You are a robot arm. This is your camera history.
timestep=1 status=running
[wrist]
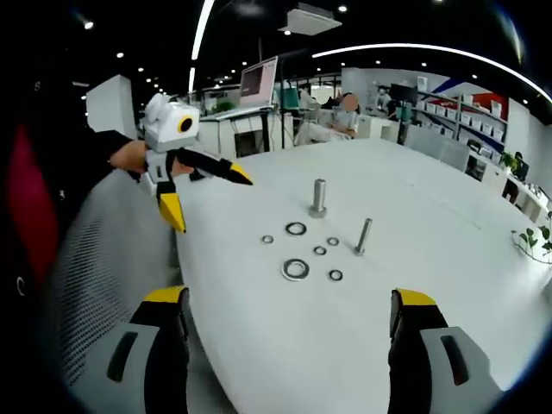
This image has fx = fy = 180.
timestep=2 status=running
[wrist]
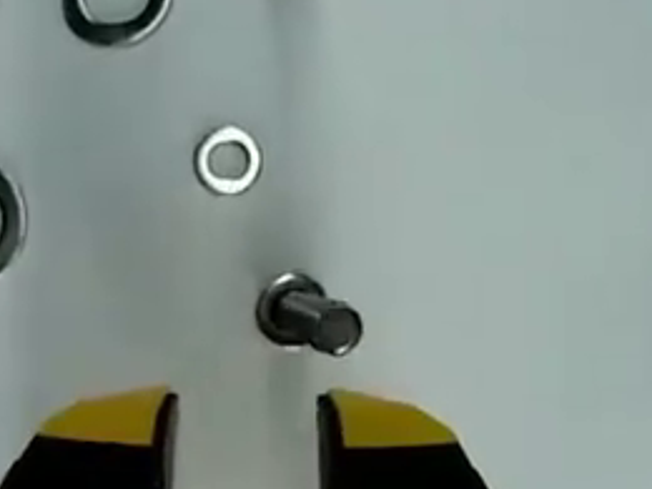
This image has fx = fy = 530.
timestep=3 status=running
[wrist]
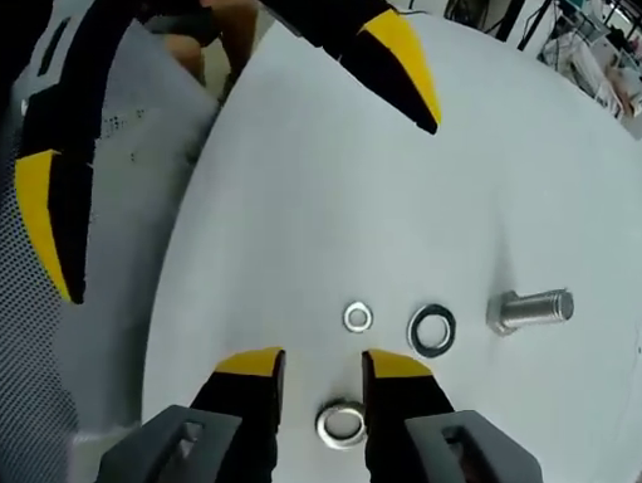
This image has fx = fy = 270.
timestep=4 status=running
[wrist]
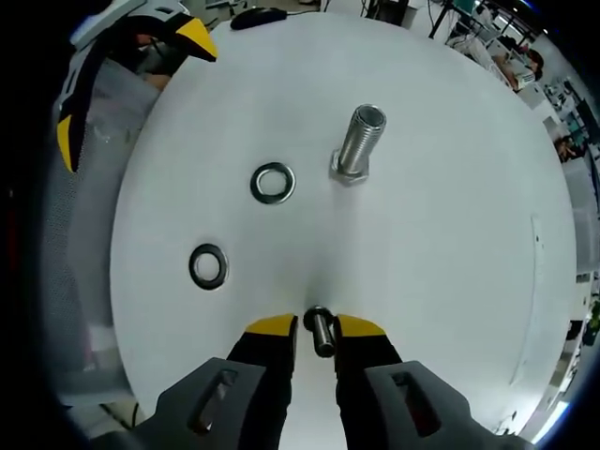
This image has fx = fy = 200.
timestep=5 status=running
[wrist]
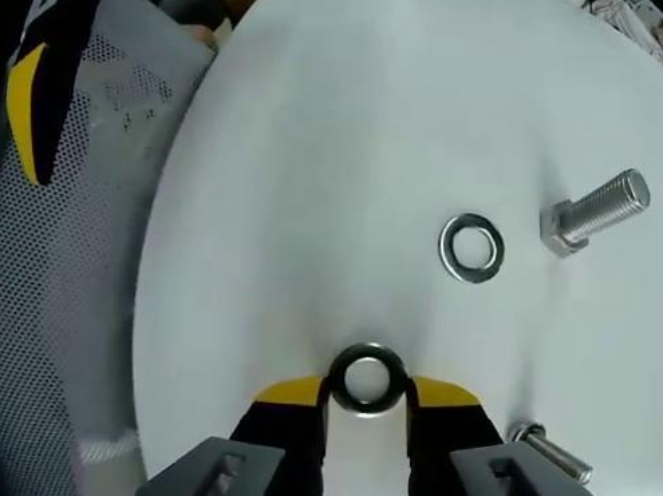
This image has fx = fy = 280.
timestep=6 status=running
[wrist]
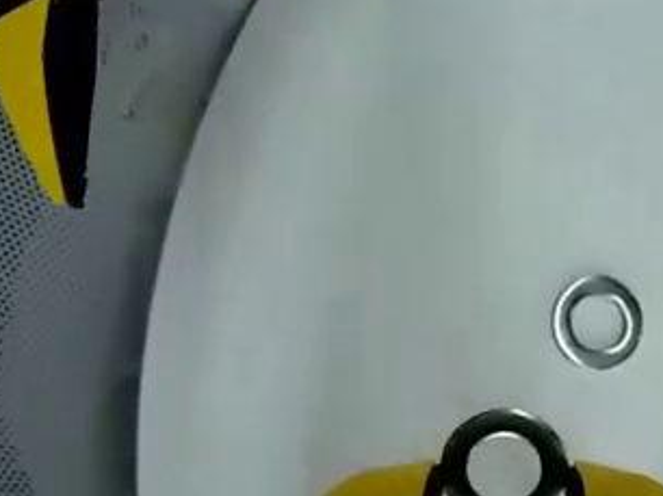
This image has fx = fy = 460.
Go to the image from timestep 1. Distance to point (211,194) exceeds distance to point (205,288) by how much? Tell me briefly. About 20.8 cm further away.
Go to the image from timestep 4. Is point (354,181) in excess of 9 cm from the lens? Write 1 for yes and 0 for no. 1
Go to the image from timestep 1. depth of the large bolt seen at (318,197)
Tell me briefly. Depth: 30.5 cm.
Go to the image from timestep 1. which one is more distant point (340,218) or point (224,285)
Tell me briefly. Point (340,218), by depth.
